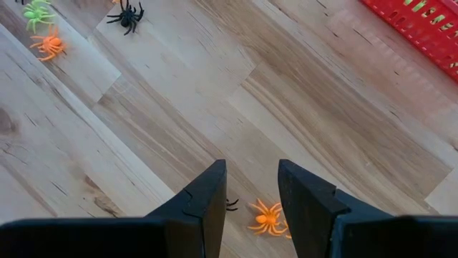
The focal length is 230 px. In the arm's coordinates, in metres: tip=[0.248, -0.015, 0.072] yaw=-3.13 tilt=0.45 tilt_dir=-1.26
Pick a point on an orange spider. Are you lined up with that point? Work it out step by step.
Orange spider: pixel (51, 46)
Going straight down, the gripper lands at: (261, 159)
Error right in the image ≈ -0.193 m
Error up in the image ≈ 0.101 m
Image right, in the arm's axes = (cos(yaw), sin(yaw)) = (cos(-3.13), sin(-3.13)) = (-1.000, -0.012)
Image up, in the arm's axes = (-sin(yaw), cos(yaw)) = (0.012, -1.000)
Move = error right × image right + error up × image up = -0.193 × (-1.000, -0.012) + 0.101 × (0.012, -1.000) = (0.194, -0.099) m
Goal = tip + move = (0.248, -0.015) + (0.194, -0.099) = (0.442, -0.114) m
Distance to move = √(0.194² + (-0.099)²) = 0.218 m
Lined up (within 0.02 m)? 0.218 ≥ 0.02, so no
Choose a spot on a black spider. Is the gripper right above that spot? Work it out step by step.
Black spider: pixel (127, 17)
Going straight down, the gripper lands at: (261, 159)
Error right in the image ≈ -0.120 m
Error up in the image ≈ 0.125 m
Image right, in the arm's axes = (cos(yaw), sin(yaw)) = (cos(-3.13), sin(-3.13)) = (-1.000, -0.012)
Image up, in the arm's axes = (-sin(yaw), cos(yaw)) = (0.012, -1.000)
Move = error right × image right + error up × image up = -0.120 × (-1.000, -0.012) + 0.125 × (0.012, -1.000) = (0.121, -0.124) m
Goal = tip + move = (0.248, -0.015) + (0.121, -0.124) = (0.369, -0.139) m
Distance to move = √(0.121² + (-0.124)²) = 0.173 m
Lined up (within 0.02 m)? 0.173 ≥ 0.02, so no
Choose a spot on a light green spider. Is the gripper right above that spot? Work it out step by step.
Light green spider: pixel (36, 11)
Going straight down, the gripper lands at: (261, 159)
Error right in the image ≈ -0.210 m
Error up in the image ≈ 0.135 m
Image right, in the arm's axes = (cos(yaw), sin(yaw)) = (cos(-3.13), sin(-3.13)) = (-1.000, -0.012)
Image up, in the arm's axes = (-sin(yaw), cos(yaw)) = (0.012, -1.000)
Move = error right × image right + error up × image up = -0.210 × (-1.000, -0.012) + 0.135 × (0.012, -1.000) = (0.212, -0.132) m
Goal = tip + move = (0.248, -0.015) + (0.212, -0.132) = (0.460, -0.147) m
Distance to move = √(0.212² + (-0.132)²) = 0.250 m
Lined up (within 0.02 m)? 0.250 ≥ 0.02, so no
